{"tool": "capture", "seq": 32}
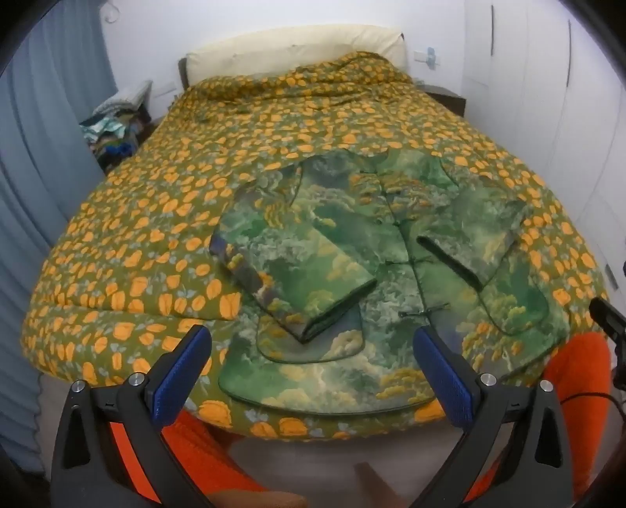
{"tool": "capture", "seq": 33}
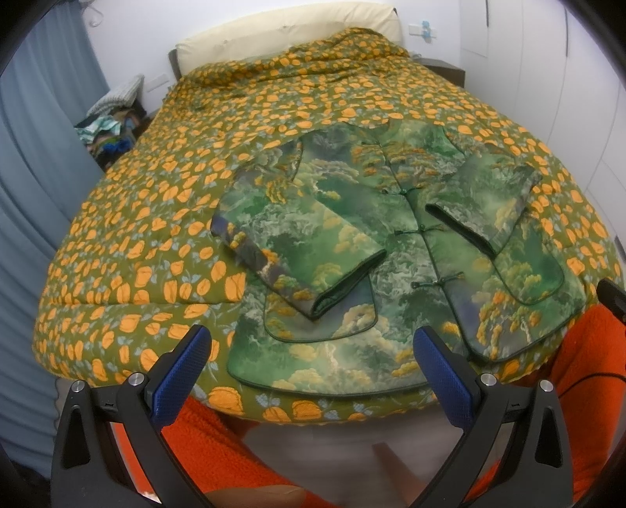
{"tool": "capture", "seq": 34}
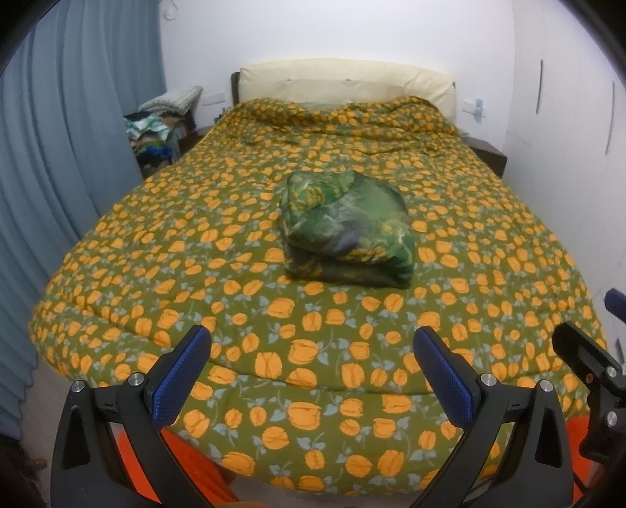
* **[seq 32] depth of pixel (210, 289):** 15.0 inches
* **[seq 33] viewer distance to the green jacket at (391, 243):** 13.2 inches
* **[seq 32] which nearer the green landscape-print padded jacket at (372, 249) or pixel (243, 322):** Pixel (243, 322)
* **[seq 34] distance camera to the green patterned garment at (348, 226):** 16.1 inches
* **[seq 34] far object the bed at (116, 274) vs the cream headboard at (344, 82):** The cream headboard
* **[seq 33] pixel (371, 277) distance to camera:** 11.7 inches
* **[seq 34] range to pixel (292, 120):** 45.2 inches
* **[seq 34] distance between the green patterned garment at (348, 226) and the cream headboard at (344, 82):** 64.5 inches
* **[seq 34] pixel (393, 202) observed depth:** 18.7 inches
